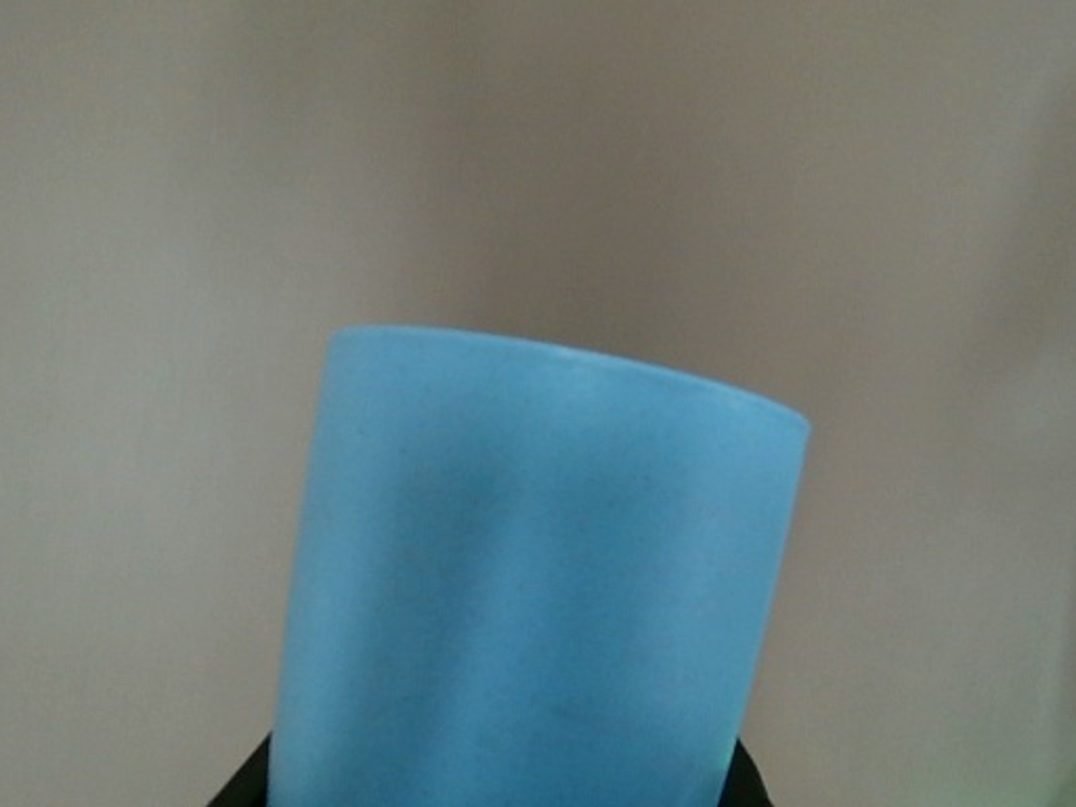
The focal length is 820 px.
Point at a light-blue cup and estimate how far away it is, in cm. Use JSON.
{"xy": [542, 535], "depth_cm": 9.8}
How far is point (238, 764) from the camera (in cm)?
42.3
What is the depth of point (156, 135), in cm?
39.7
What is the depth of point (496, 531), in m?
0.098
